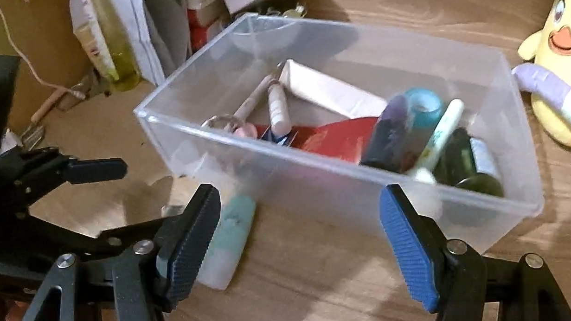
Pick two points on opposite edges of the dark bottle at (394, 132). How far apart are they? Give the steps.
True size ≈ 2.2 cm
Opposite edges: (373, 128), (407, 135)
Size in the image = √((407 − 373)² + (135 − 128)²) = 35 px
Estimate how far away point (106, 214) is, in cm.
20.5
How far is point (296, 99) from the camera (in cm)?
28.8
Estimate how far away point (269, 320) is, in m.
0.142
